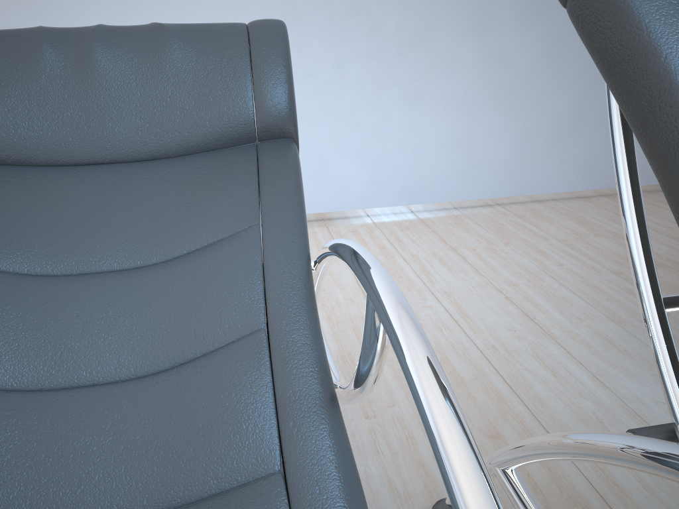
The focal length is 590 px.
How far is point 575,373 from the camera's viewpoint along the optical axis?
1.66 m

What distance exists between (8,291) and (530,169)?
291 cm

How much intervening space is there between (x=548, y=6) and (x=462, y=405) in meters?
2.34

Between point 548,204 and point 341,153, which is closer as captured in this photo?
point 341,153

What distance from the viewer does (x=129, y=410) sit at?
0.80 metres

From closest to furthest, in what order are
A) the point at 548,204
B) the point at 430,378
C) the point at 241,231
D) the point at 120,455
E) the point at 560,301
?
1. the point at 430,378
2. the point at 120,455
3. the point at 241,231
4. the point at 560,301
5. the point at 548,204

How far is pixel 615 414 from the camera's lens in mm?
1474

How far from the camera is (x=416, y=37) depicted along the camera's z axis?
294 centimetres

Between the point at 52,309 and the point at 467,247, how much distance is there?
2.06m

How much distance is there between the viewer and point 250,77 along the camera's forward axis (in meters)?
1.13

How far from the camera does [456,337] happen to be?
6.18 feet

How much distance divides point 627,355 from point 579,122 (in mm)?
1889

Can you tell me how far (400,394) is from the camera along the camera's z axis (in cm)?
159

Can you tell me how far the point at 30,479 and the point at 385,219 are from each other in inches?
99.8

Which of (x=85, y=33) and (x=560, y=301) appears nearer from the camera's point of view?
(x=85, y=33)

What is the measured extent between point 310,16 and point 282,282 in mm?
2269

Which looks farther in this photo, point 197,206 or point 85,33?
point 85,33

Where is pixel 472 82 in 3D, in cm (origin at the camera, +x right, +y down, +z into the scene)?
(69, -90, 307)

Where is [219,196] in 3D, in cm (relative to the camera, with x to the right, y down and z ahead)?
(-21, -10, 102)

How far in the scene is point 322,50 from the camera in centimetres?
288

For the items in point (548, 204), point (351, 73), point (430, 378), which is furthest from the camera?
point (548, 204)

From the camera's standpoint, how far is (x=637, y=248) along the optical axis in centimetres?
62

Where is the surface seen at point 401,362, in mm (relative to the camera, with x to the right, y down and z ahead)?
(53, 93, 506)
